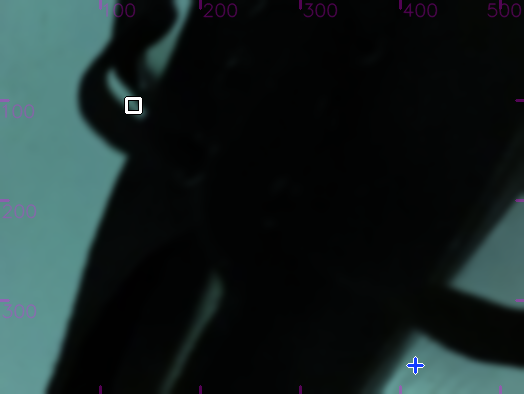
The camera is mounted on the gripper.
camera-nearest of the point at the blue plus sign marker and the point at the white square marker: The point at the blue plus sign marker
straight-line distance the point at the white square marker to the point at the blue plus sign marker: 10.7 centimetres
